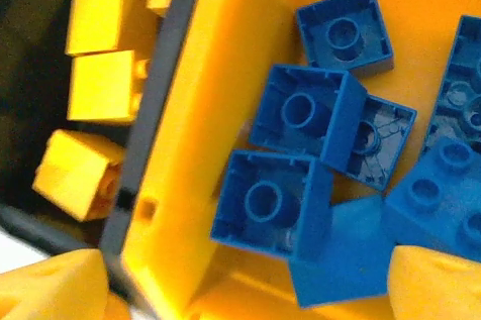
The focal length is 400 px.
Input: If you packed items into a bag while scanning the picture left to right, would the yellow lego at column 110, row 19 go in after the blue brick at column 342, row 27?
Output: No
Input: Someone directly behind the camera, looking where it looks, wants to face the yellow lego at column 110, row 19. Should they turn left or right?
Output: Left
